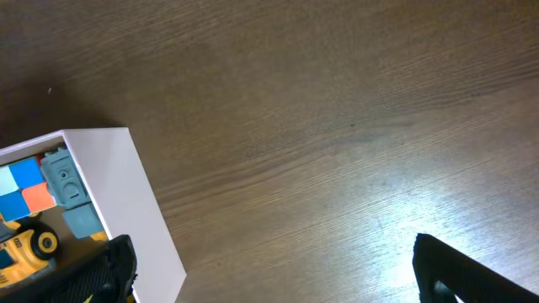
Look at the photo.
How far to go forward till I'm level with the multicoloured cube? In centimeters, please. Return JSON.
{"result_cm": 13.9}

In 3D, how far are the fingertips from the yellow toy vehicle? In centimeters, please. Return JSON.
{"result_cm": 30.7}

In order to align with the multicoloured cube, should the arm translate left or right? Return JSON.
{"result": "left"}

